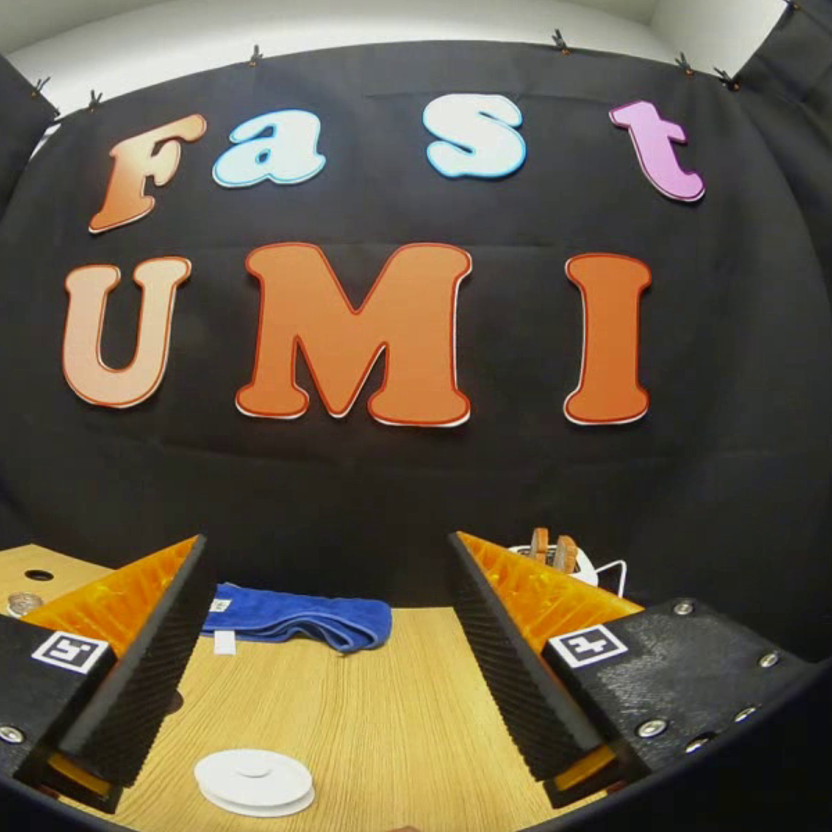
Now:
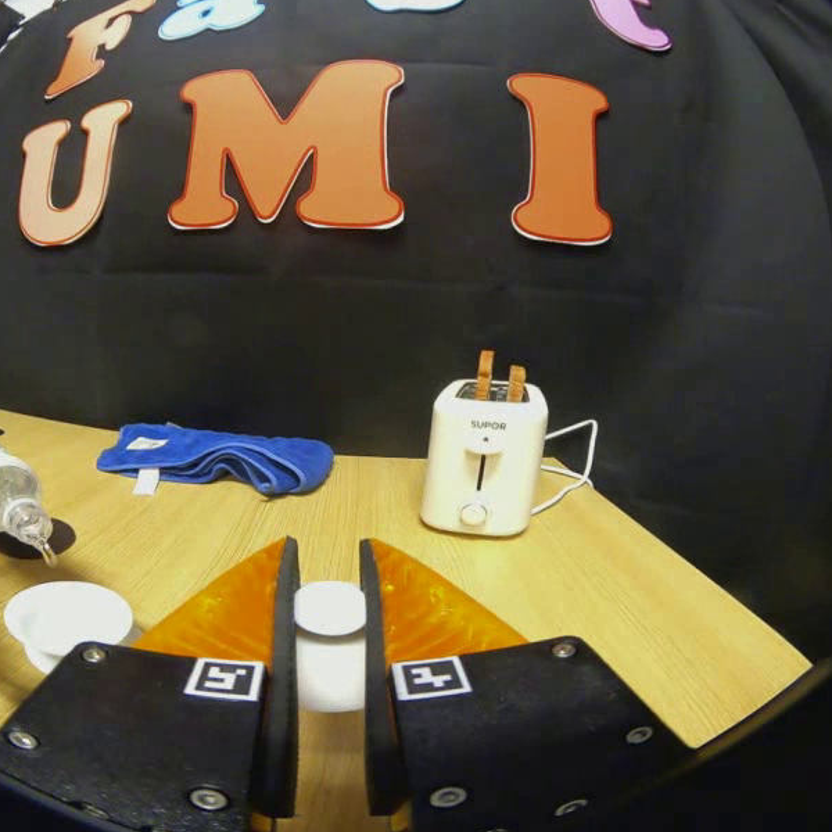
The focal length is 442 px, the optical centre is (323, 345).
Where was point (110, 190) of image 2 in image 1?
[169, 361]
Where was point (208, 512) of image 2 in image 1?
[295, 669]
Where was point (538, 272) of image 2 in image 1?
[583, 450]
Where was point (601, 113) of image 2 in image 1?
[645, 288]
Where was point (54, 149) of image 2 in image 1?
[103, 297]
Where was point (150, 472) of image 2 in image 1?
[226, 633]
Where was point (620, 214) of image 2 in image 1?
[655, 387]
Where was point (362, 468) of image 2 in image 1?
[417, 619]
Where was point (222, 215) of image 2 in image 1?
[293, 407]
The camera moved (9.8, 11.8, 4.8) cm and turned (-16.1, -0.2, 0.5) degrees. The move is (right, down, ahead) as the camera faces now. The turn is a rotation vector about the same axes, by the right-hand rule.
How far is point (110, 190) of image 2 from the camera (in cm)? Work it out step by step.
In image 1: (169, 361)
Lens distortion: too large to triangulate
Depth by eye ≈ 62.1 cm
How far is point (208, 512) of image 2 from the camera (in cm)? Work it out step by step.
In image 1: (295, 669)
Lens distortion: too large to triangulate
Depth by eye ≈ 44.9 cm
